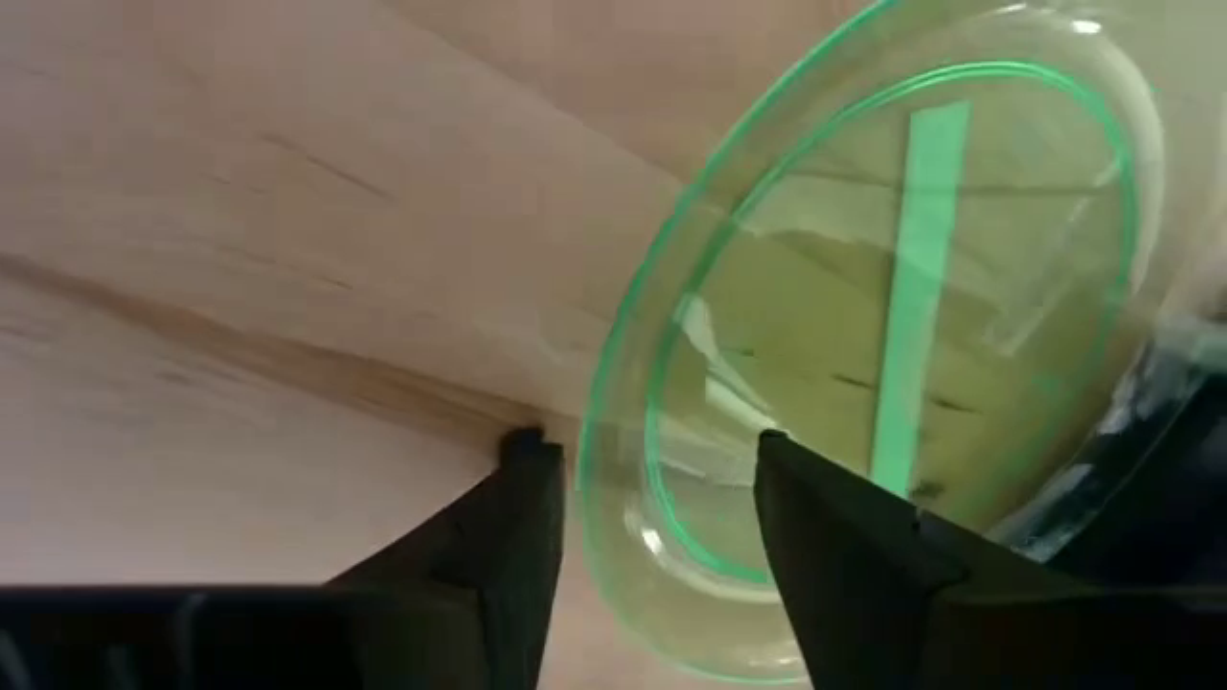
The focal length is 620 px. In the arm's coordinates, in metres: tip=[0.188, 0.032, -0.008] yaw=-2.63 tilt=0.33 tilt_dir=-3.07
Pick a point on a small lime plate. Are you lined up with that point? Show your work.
Small lime plate: pixel (902, 288)
Where the gripper would land: (649, 425)
Offset right in the picture ≈ 0.052 m
Offset up in the picture ≈ 0.021 m
Picture right, in the arm's axes = (cos(yaw), sin(yaw)) = (cos(-2.63), sin(-2.63)) = (-0.872, -0.490)
Picture up, in the arm's axes = (-sin(yaw), cos(yaw)) = (0.490, -0.872)
Move = offset right × picture right + offset up × picture up = 0.052 × (-0.872, -0.490) + 0.021 × (0.490, -0.872) = (-0.035, -0.044) m
Goal = tip + move = (0.188, 0.032) + (-0.035, -0.044) = (0.153, -0.012) m
Length of the move = √((-0.035)² + (-0.044)²) = 0.056 m
Lined up (within 0.02 m)? 0.056 ≥ 0.02, so no
